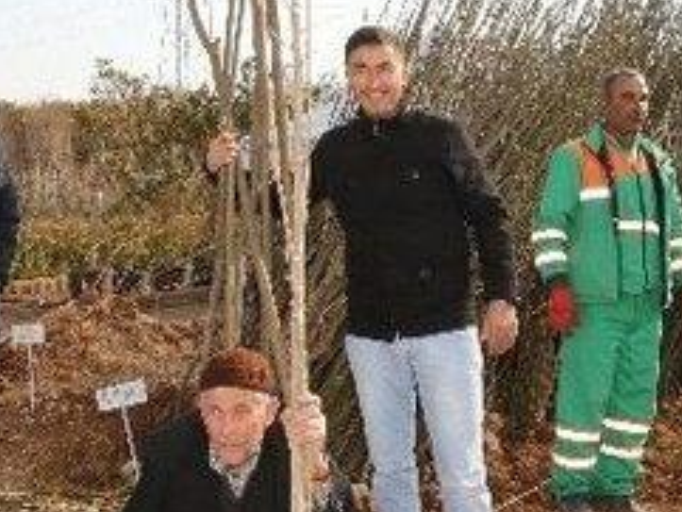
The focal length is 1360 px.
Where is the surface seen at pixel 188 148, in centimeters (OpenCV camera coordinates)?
(-129, -90, 1140)

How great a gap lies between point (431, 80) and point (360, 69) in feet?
5.19

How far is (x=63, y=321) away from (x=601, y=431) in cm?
454

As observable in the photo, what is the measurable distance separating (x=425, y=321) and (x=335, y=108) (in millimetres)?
1818

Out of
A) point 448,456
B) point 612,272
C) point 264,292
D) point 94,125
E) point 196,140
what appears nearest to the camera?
point 264,292

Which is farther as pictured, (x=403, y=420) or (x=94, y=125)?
(x=94, y=125)

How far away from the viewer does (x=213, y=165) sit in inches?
123

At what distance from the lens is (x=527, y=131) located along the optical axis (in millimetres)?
5374

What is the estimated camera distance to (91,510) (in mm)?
4855

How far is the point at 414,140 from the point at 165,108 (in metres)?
7.98

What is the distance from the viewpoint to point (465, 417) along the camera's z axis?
352cm

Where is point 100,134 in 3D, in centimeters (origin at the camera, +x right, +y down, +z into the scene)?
(-228, -115, 1279)

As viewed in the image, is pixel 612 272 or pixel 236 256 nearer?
pixel 236 256

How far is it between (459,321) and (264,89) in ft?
4.12

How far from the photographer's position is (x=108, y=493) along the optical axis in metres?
5.13

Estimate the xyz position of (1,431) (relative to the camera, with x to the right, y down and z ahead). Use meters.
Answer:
(-1.60, 0.82, 6.34)

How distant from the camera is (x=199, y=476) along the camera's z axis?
2.94 m

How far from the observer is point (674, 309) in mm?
6526

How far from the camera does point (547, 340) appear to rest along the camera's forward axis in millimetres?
5623

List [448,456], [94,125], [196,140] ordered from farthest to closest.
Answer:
[94,125]
[196,140]
[448,456]

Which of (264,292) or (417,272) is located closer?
(264,292)

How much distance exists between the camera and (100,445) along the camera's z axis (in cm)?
588

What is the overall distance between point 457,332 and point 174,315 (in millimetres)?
7062
